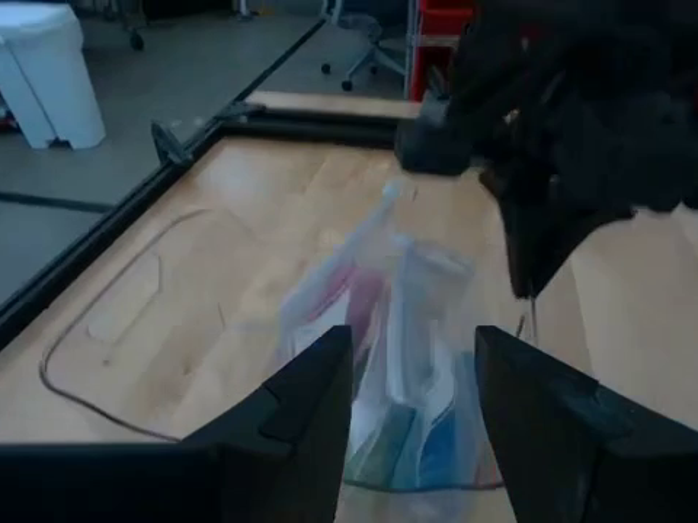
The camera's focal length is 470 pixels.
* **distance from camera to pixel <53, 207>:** 203 centimeters
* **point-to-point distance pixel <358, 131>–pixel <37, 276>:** 43 centimeters
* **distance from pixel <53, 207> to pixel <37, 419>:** 199 centimeters
